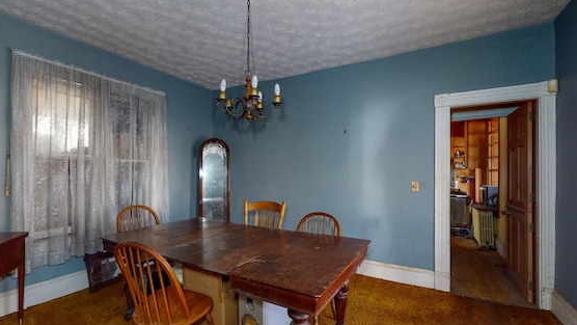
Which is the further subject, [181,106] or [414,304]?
[181,106]

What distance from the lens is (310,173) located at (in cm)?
354

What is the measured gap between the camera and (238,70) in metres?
3.43

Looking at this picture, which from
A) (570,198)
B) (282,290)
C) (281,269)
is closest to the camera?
(282,290)

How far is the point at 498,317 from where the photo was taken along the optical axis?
7.50ft

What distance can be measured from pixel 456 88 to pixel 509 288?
2.20 m

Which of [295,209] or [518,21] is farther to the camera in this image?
[295,209]

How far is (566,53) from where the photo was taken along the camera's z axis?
227cm

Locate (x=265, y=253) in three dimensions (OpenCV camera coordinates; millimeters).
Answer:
(-152, 579, 1619)

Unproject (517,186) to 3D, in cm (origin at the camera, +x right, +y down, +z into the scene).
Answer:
(242, 26, 288)

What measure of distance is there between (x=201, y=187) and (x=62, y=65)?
2.09 meters

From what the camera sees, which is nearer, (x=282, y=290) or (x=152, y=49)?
(x=282, y=290)

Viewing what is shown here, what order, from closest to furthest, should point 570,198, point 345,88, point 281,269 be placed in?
point 281,269 → point 570,198 → point 345,88

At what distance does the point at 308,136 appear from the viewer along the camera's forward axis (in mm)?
3572

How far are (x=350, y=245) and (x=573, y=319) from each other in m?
1.81

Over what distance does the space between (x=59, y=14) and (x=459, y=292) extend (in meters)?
4.60

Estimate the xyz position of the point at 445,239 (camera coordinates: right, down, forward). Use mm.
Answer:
(1647, 814, 2804)

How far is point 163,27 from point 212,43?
19.1 inches

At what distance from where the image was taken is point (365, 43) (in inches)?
109

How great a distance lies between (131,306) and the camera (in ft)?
6.92

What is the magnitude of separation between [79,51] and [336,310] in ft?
11.5

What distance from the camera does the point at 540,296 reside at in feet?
7.95

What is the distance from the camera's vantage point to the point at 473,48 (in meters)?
2.76
